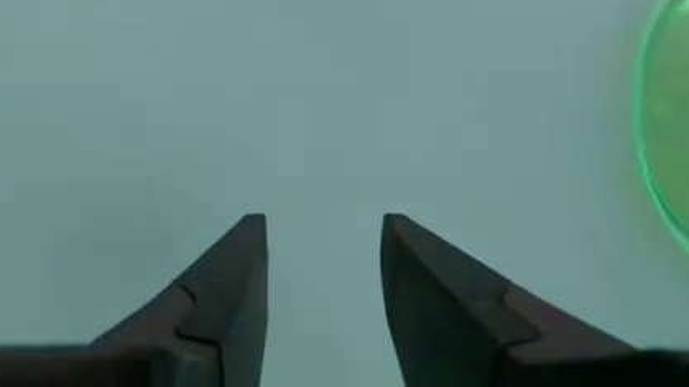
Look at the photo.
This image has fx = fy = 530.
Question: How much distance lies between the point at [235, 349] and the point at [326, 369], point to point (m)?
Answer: 0.145

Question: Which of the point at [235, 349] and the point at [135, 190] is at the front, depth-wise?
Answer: point at [235, 349]

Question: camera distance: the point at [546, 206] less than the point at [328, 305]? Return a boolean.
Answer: false

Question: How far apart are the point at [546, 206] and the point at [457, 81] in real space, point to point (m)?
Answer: 0.068

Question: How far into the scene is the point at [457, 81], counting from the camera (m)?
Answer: 0.221

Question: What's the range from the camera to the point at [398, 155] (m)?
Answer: 0.212

